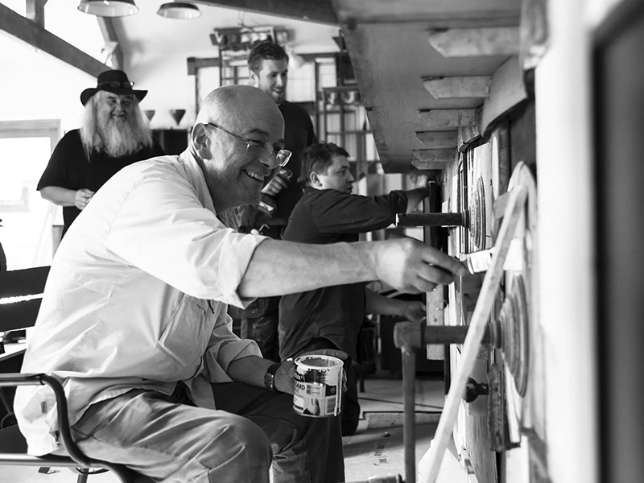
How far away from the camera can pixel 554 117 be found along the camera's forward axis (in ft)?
2.46

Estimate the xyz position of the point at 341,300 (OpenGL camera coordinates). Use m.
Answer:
(0.08, -0.23, -2.82)

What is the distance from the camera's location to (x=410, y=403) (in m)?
1.02

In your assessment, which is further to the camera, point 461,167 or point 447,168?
point 447,168

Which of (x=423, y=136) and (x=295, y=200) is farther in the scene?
(x=295, y=200)

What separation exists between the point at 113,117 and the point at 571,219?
297 centimetres

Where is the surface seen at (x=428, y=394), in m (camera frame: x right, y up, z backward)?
(0.60, -0.85, -4.12)

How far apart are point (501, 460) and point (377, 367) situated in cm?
375

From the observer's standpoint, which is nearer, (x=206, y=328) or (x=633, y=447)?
(x=633, y=447)

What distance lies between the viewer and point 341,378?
1623mm

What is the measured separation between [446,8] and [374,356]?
4.15 meters

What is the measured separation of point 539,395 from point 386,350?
3.84 m

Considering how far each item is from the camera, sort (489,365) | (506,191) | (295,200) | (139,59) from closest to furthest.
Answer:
(506,191) → (489,365) → (295,200) → (139,59)

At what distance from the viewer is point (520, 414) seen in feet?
3.34

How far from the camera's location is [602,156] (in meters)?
0.73

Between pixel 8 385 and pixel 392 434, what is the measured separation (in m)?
2.17

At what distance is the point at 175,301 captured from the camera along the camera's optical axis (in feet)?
5.11

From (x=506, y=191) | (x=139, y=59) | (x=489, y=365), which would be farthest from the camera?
(x=139, y=59)

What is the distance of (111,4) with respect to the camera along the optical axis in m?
5.16

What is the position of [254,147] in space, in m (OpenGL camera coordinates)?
(-0.16, 0.22, -1.71)

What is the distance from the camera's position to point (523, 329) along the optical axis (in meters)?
0.96

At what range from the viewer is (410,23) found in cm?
94

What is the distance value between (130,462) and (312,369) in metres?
0.41
